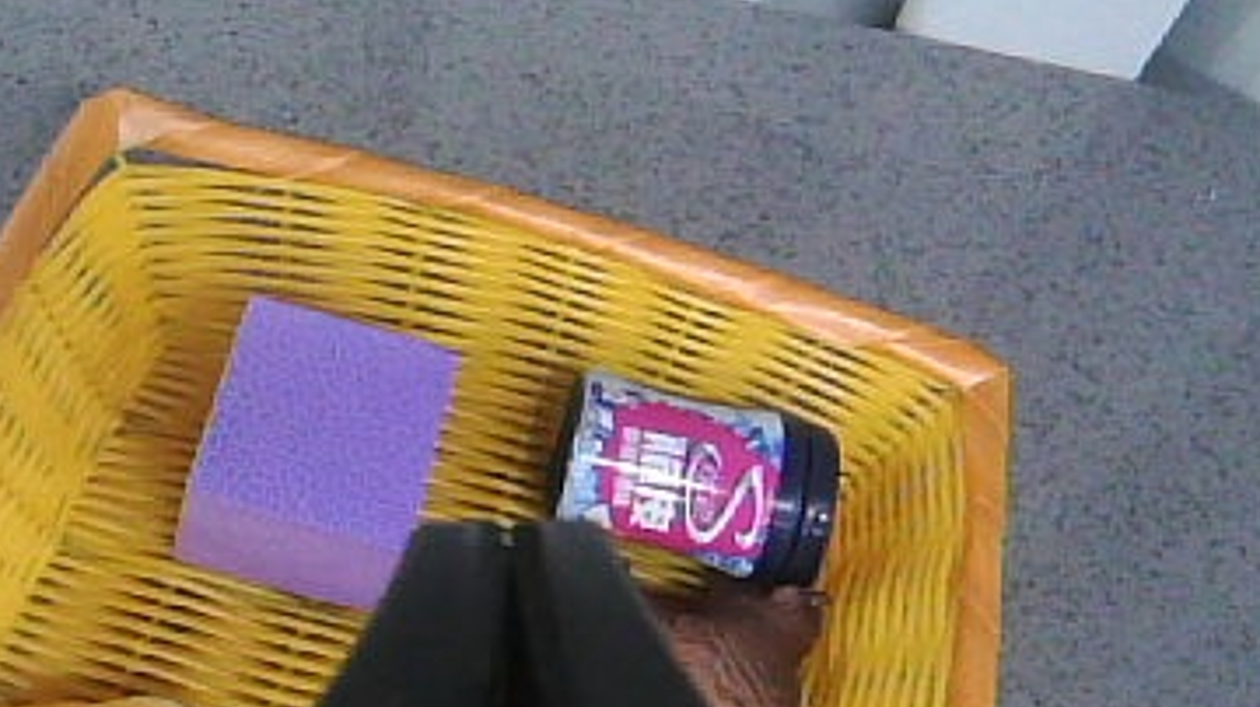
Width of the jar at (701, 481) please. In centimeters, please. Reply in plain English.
A grasp on the jar at (701, 481) requires a jaw opening of about 4.5 cm.
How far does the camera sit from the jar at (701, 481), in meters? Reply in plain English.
The distance from the camera to the jar at (701, 481) is 0.487 m.
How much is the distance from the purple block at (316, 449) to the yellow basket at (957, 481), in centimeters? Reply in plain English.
The distance of the purple block at (316, 449) from the yellow basket at (957, 481) is about 18.4 cm.
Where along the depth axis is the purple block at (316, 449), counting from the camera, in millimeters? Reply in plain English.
From where the picture was taken, the purple block at (316, 449) is about 452 mm away.
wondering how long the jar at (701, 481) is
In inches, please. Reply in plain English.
Measured end to end, the jar at (701, 481) is approximately 3.1 in.
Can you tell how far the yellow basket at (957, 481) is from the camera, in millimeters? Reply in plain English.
The yellow basket at (957, 481) appears at a camera distance of 493 mm.
